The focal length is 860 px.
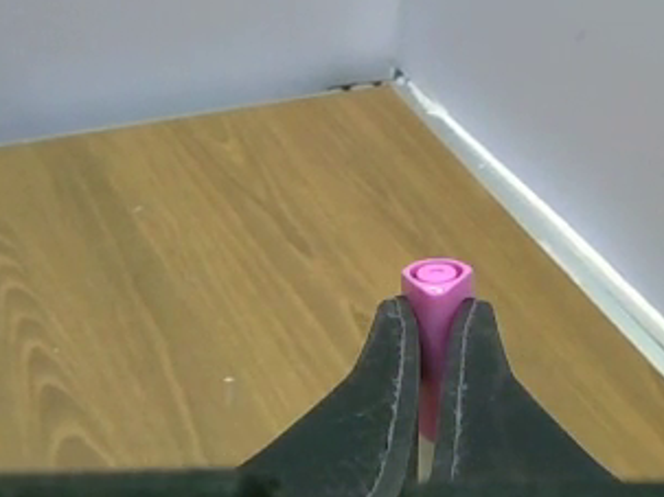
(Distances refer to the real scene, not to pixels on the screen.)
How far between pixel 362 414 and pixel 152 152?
55.2 centimetres

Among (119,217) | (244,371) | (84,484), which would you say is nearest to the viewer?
(84,484)

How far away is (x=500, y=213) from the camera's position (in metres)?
0.601

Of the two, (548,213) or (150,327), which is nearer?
(150,327)

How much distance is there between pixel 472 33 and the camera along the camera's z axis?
65.9 centimetres

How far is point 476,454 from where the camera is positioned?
3.27 inches

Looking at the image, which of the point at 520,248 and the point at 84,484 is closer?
the point at 84,484

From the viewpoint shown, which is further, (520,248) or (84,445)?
(520,248)

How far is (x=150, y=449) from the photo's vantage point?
43.9cm

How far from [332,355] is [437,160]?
214mm

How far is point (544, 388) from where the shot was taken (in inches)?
18.95

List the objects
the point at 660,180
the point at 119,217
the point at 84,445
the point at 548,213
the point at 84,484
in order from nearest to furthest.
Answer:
the point at 84,484
the point at 84,445
the point at 660,180
the point at 119,217
the point at 548,213

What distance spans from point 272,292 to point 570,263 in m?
0.201

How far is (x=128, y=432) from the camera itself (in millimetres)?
446

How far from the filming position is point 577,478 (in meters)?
0.076

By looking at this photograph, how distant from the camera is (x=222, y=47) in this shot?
700 mm

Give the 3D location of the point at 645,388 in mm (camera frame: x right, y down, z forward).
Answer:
(183, 83, 485)

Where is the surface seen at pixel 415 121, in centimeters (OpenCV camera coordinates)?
(6.7, -10.2, 68.5)

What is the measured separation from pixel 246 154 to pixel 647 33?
293 millimetres

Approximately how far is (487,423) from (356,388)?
0.020 meters

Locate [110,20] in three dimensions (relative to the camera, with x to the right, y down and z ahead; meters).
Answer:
(-0.157, -0.165, 0.648)

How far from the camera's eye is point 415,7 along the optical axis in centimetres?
72.7

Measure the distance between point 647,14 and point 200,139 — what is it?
12.87 inches
